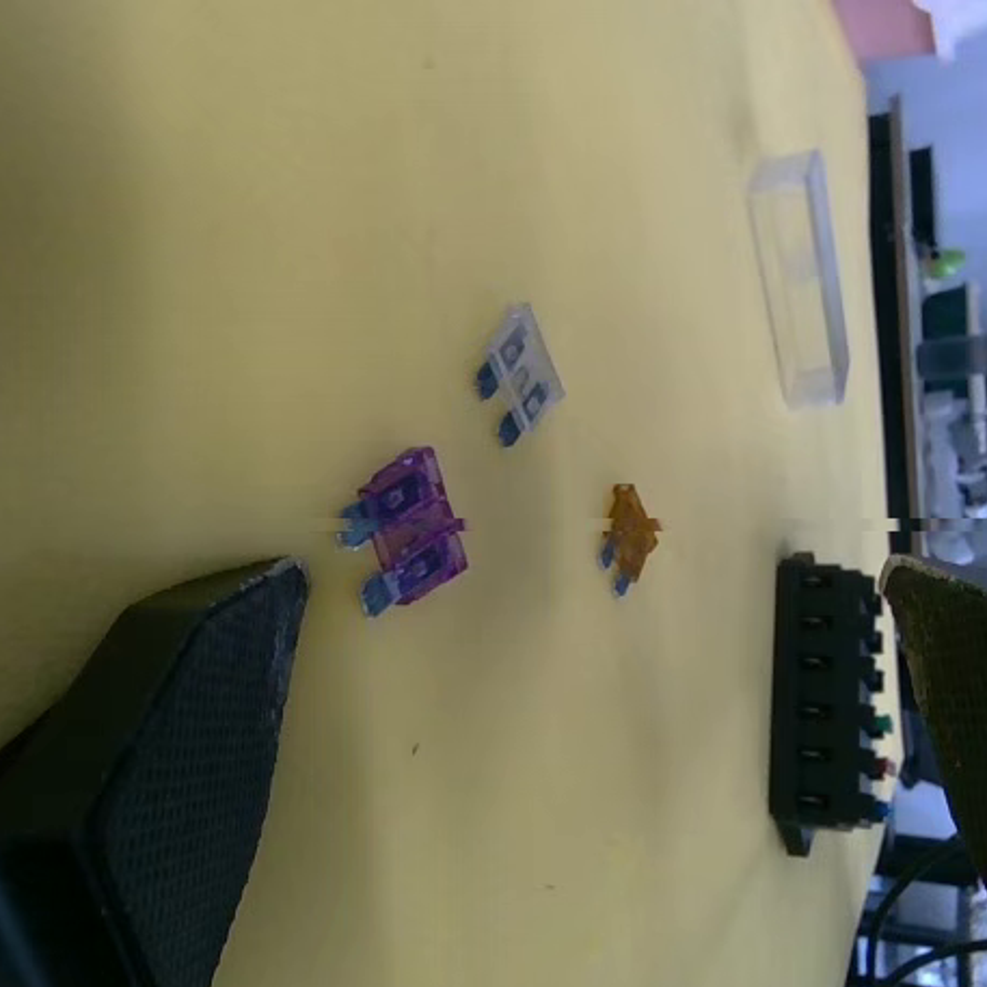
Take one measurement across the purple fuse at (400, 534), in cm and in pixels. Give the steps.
True span ≈ 1.8 cm
Endpoints: (376, 475), (424, 593)
Apparent span = √((424 − 376)² + (593 − 475)²) = 127 px
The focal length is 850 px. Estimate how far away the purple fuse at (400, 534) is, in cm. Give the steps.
Depth = focal length × true span ÷ apparent span = 850 × 1.8 ÷ 127 = 12.0 cm
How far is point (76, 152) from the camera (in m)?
0.077
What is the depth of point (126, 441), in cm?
7.9
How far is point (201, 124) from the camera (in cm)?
8.9
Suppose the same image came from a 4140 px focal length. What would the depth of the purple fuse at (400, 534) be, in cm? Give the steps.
Depth = focal length × true span ÷ apparent span = 4140 × 1.8 ÷ 127 = 58.7 cm
